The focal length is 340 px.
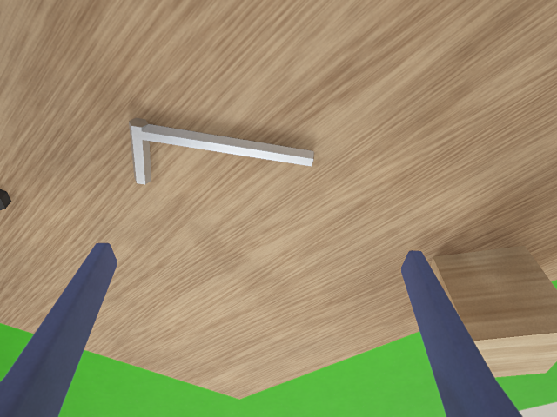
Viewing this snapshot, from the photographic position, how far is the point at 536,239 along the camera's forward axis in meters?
0.179

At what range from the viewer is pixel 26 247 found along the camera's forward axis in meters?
0.173

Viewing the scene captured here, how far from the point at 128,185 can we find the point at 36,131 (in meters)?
0.038

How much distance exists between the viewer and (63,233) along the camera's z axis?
167 millimetres

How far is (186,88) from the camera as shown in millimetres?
119

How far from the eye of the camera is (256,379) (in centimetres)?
29.9

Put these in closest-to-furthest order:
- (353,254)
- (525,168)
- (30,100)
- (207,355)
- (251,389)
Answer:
(30,100) → (525,168) → (353,254) → (207,355) → (251,389)

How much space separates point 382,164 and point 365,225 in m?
0.037

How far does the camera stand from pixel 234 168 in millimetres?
143

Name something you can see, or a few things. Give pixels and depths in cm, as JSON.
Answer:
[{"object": "block", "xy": [504, 307], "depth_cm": 16.1}, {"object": "hex key", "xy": [203, 142], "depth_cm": 12.7}]

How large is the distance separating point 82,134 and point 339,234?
0.122m

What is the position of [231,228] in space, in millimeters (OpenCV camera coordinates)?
(-23, 10, 168)

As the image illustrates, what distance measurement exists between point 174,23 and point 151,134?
38 millimetres

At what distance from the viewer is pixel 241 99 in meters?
0.122

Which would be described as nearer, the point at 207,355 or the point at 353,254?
the point at 353,254

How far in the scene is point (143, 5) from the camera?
101 mm

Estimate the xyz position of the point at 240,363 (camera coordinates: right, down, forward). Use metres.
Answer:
(-0.031, 0.126, 0.276)

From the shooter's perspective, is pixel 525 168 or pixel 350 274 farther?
pixel 350 274
